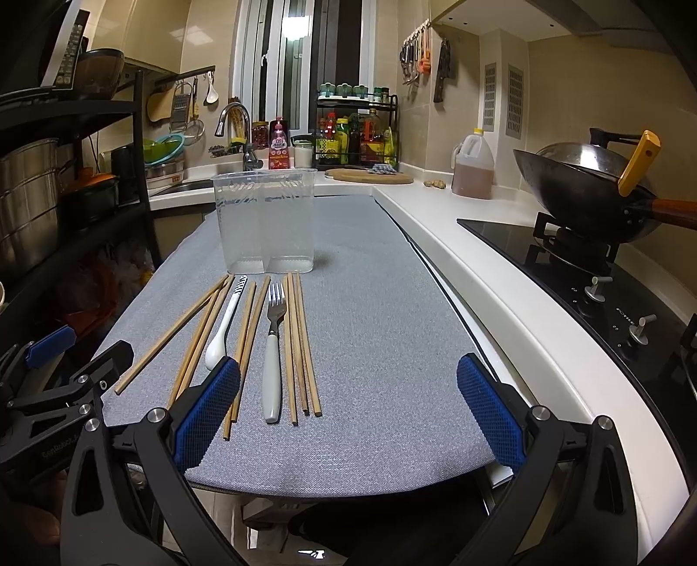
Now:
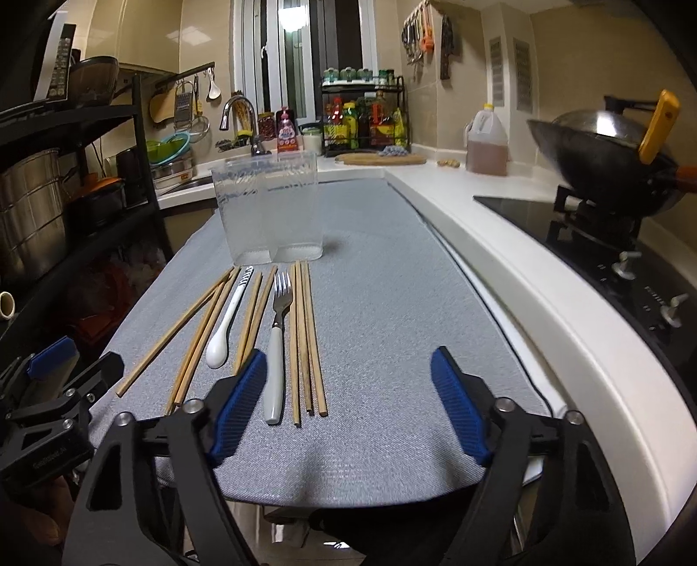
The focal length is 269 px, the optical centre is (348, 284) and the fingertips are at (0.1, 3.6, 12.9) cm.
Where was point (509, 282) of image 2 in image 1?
[485, 301]
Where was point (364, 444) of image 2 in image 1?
[356, 440]
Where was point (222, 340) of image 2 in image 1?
[220, 344]
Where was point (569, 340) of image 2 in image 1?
[538, 353]
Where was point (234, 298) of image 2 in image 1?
[230, 305]
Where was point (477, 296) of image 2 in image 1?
[456, 313]
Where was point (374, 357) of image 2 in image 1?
[363, 365]
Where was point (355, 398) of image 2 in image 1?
[346, 400]
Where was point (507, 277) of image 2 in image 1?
[484, 296]
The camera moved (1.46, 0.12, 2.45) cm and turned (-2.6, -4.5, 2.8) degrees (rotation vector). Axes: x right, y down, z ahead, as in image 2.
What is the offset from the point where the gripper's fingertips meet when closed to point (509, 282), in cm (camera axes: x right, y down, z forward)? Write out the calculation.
In image 1: (485, 301)
Lens distortion: too large to triangulate
Depth by eye ≈ 23.6 cm
Right of the camera ≈ 16.3 cm
Down from the camera ≈ -0.3 cm
Offset = (right, down, depth) − fingertips = (16.3, -0.3, 23.6) − (0.1, 3.6, 12.9) = (16.2, -3.9, 10.7) cm
Between the fingers? no
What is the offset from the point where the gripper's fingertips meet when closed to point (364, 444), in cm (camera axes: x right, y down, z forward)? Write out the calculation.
In image 1: (356, 440)
Lens distortion: significant, but it mostly cancels in the depth
Without the rotation = (356, 440) rotated by (2.6, 4.5, -2.8) degrees = (384, 424)
Disparity in x = 384 − 364 = 20 px
Pixels from centre = 384 − 348 = 36 px
Depth = (focal length × move right − pixels from centre × move ahead) / disparity = (269 × 1.46 − 36 × 2.45) / 20 = (392.74 − 88.2) / 20 = 304.54 / 20 = 15.2 cm
Right of the camera ≈ 1.1 cm
Down from the camera ≈ 10.4 cm
Offset = (right, down, depth) − fingertips = (1.1, 10.4, 15.2) − (0.1, 3.6, 12.9) = (1.0, 6.8, 2.3) cm
Between the fingers? no
